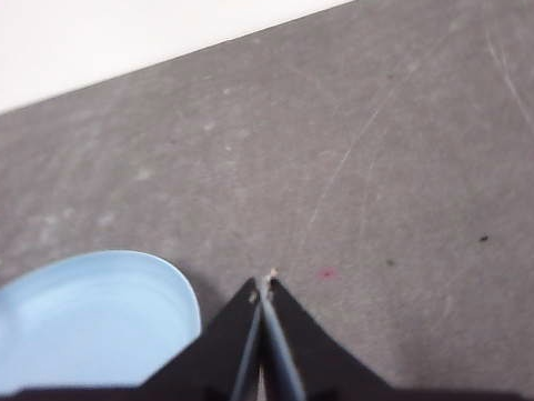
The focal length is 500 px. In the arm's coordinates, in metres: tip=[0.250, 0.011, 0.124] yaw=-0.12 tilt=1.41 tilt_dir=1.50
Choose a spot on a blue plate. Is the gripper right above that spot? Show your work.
Blue plate: pixel (101, 318)
Where the gripper would land: below the image
Error right in the image ≈ -0.141 m
Error up in the image ≈ 0.135 m
Image right, in the arm's axes = (cos(yaw), sin(yaw)) = (cos(-0.12), sin(-0.12)) = (0.993, -0.120)
Image up, in the arm's axes = (-sin(yaw), cos(yaw)) = (0.120, 0.993)
Move = error right · image right + error up · image up = -0.141 · (0.993, -0.120) + 0.135 · (0.120, 0.993) = (-0.124, 0.151) m
Target = tip + move = (0.250, 0.011) + (-0.124, 0.151) = (0.126, 0.162) m
Distance to move = √((-0.124)² + 0.151²) = 0.195 m
Lined up (within 0.02 m)? 0.195 ≥ 0.02, so no
